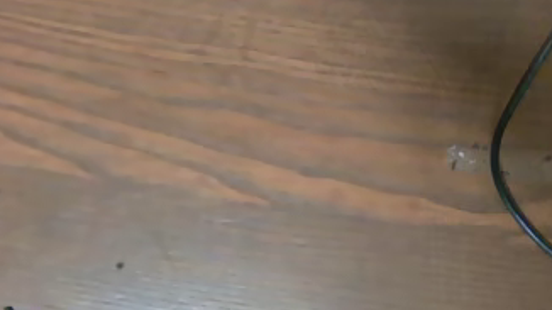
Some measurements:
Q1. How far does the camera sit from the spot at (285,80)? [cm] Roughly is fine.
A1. 33

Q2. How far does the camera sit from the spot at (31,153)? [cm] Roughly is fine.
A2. 34

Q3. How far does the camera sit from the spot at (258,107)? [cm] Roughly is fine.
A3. 33

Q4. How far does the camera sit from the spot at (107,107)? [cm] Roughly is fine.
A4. 34

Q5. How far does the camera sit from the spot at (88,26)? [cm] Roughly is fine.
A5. 35

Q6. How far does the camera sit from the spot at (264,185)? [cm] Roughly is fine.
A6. 32

